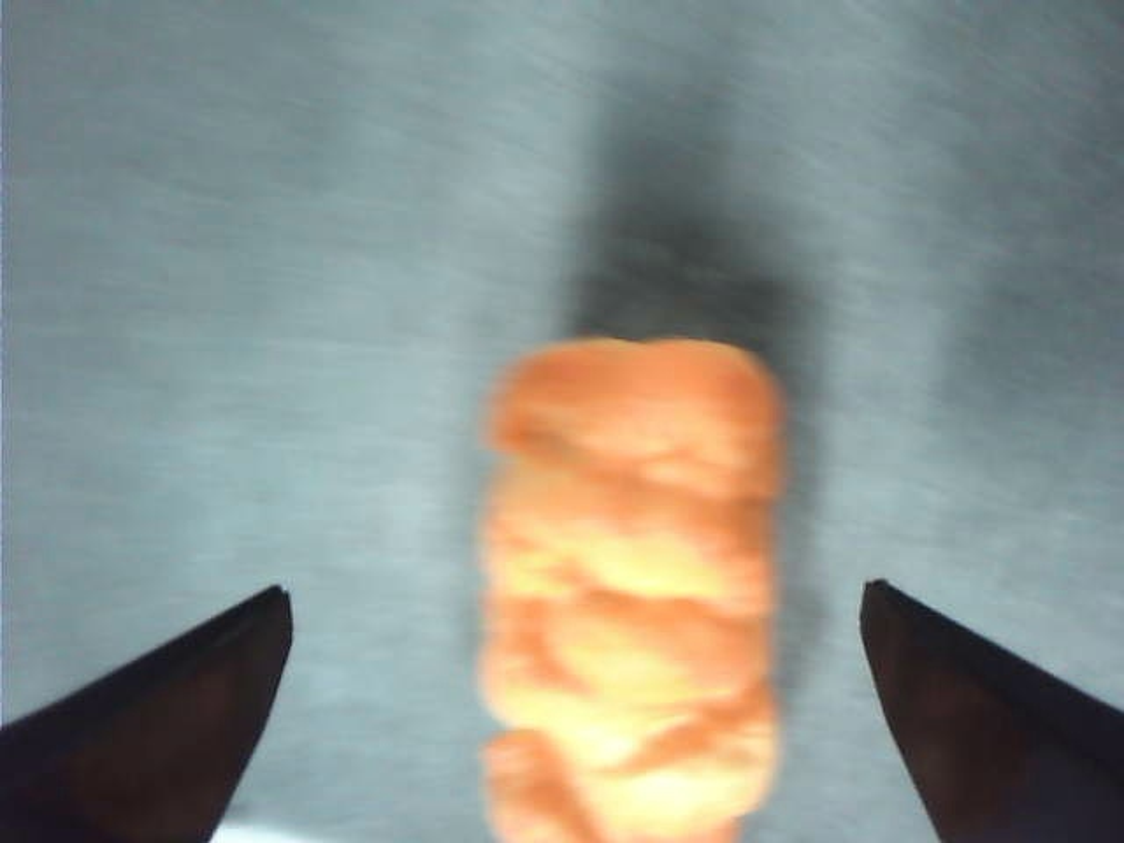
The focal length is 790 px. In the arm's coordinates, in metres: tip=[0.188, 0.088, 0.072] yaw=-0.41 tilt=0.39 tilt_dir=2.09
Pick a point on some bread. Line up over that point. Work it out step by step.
Bread: at (633, 599)
Going straight down, the gripper lands at: (601, 586)
Error right in the picture ≈ 0.005 m
Error up in the picture ≈ -0.002 m
Picture right, in the arm's axes = (cos(yaw), sin(yaw)) = (cos(-0.41), sin(-0.41)) = (0.917, -0.399)
Picture up, in the arm's axes = (-sin(yaw), cos(yaw)) = (0.399, 0.917)
Move = error right · picture right + error up · picture up = 0.005 · (0.917, -0.399) + (-0.002) · (0.399, 0.917) = (0.004, -0.004) m
New position = tip + move = (0.188, 0.088) + (0.004, -0.004) = (0.192, 0.084) m
Distance to move = √(0.004² + (-0.004)²) = 0.006 m
Already lined up (within 0.02 m)? 0.006 < 0.02, so yes
